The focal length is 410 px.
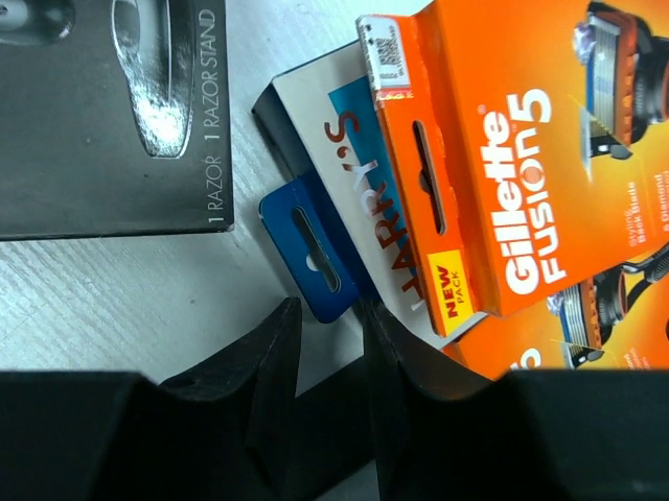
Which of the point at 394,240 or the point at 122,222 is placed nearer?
the point at 122,222

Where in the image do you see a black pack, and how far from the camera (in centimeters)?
(105, 125), 9.1 centimeters

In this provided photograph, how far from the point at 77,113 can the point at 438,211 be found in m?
0.100

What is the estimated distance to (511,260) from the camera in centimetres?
13.0

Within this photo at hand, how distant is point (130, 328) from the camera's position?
14.6cm

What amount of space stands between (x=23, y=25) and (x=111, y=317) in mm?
93

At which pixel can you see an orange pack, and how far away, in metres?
(502, 157), 0.127 metres

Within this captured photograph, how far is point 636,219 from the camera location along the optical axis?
14.8cm

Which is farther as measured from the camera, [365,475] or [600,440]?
[365,475]

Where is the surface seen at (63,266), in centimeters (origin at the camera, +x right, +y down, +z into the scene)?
(-9.1, 0.6, 13.8)

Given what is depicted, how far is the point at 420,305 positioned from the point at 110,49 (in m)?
0.119

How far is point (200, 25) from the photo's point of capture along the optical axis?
0.096 metres

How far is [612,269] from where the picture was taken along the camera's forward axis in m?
0.196

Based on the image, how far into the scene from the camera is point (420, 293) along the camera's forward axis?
14.9 cm

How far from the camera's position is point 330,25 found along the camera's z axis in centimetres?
16.3

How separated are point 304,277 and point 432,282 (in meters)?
0.043

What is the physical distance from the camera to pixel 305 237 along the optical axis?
142 mm

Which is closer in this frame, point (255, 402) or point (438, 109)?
point (255, 402)

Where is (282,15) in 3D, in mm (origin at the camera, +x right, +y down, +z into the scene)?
(-19, -89, 156)
